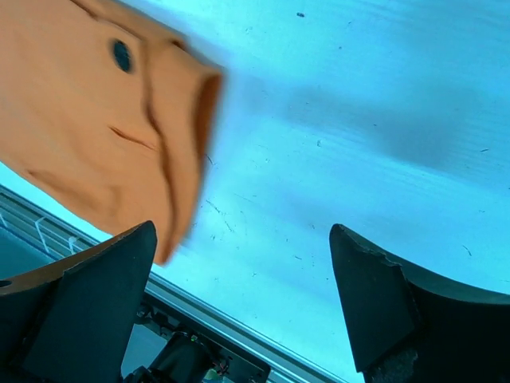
gripper pushed 3 in where it points... still short of the black button near x=121, y=52? yes
Give me the range from the camera to the orange cloth near x=105, y=129. (Unit: inches) 10
So if I just push forward from here, do I pass within 1.7 in of the black button near x=121, y=52? no
How far should you strafe to line up with the orange cloth near x=105, y=129 (inches)? 5 to the left
